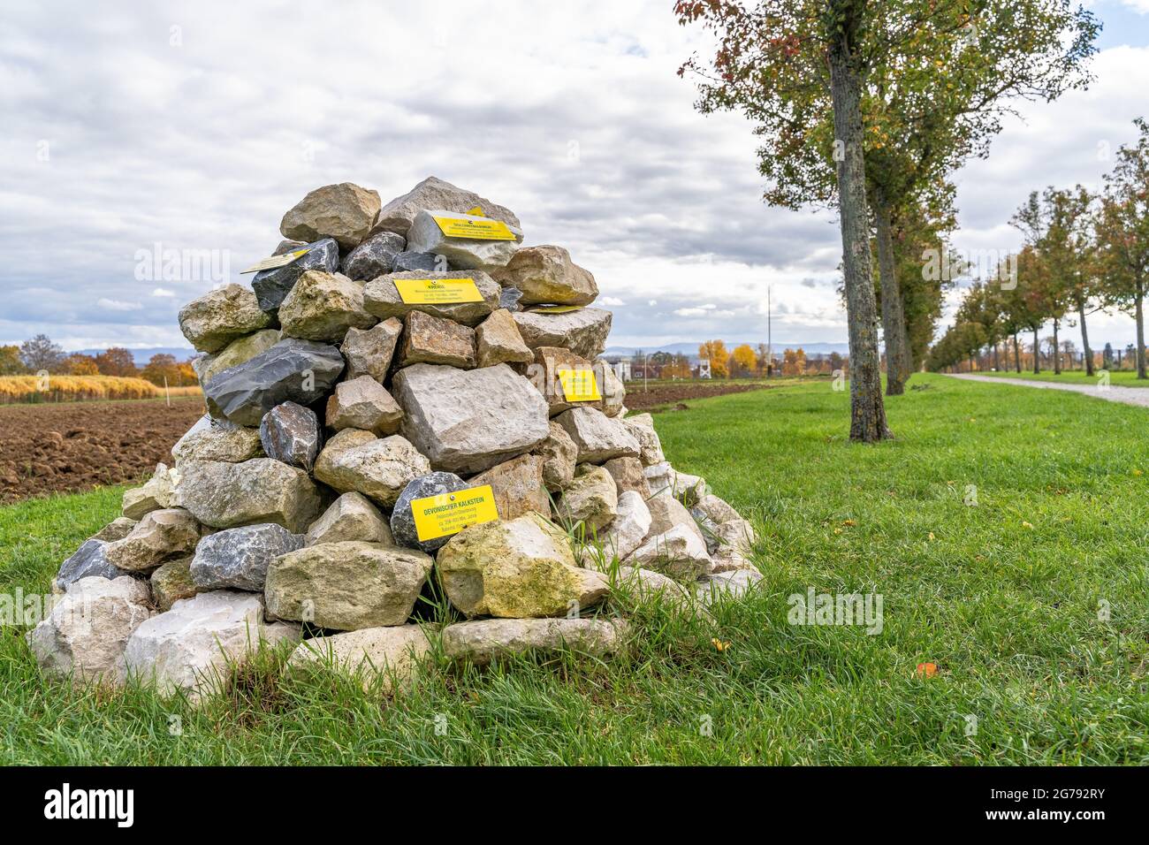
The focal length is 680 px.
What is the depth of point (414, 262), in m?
4.484
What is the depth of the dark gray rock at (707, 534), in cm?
515.6
